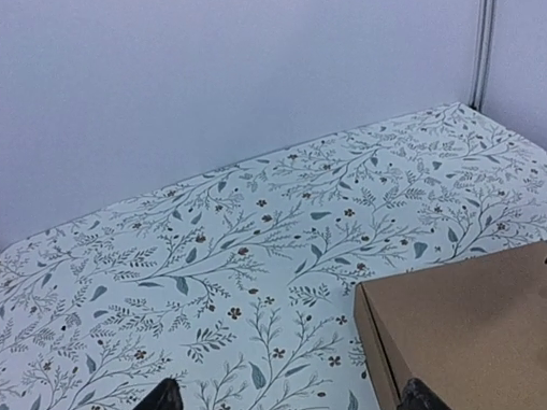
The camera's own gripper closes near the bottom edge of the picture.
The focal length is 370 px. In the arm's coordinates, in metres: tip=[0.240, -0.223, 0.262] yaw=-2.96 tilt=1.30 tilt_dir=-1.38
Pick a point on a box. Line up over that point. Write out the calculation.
Box: pixel (498, 336)
Spot straight below the gripper: below the image
Gap right in the image ≈ 0.166 m
Gap up in the image ≈ 0.097 m
Image right, in the arm's axes = (cos(yaw), sin(yaw)) = (cos(-2.96), sin(-2.96)) = (-0.984, -0.181)
Image up, in the arm's axes = (-sin(yaw), cos(yaw)) = (0.181, -0.984)
Move = gap right × image right + gap up × image up = 0.166 × (-0.984, -0.181) + 0.097 × (0.181, -0.984) = (-0.146, -0.125) m
Target = tip + move = (0.240, -0.223) + (-0.146, -0.125) = (0.094, -0.348) m
Distance to move = √((-0.146)² + (-0.125)²) = 0.192 m
Lined up to begin with (within 0.02 m)? 0.192 ≥ 0.02, so no
